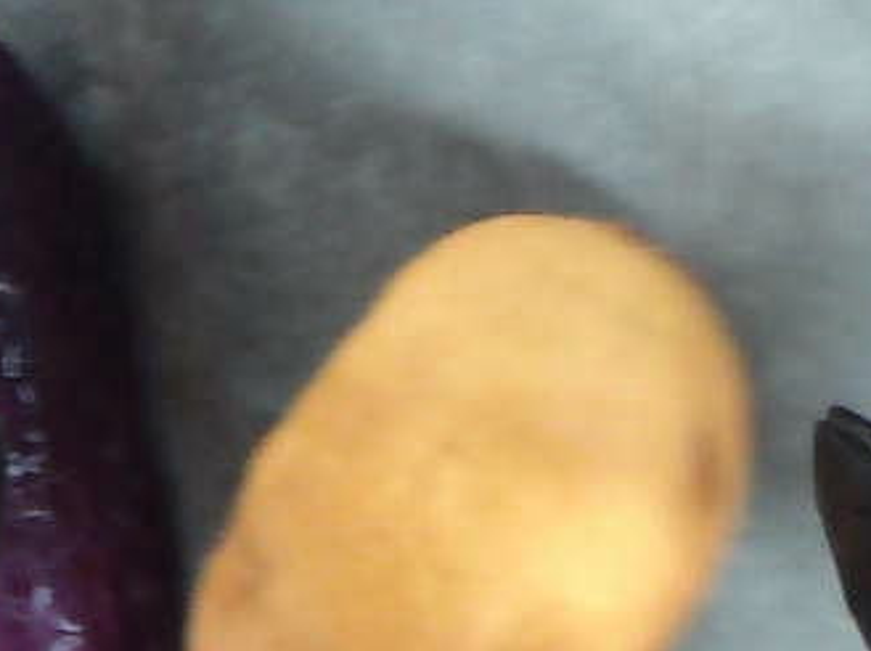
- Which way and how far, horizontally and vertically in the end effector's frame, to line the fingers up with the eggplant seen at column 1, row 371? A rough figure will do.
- Left 7cm and down 2cm.
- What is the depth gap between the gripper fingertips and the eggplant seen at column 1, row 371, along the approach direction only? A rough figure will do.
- 6cm.
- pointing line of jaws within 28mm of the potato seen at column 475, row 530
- Yes.
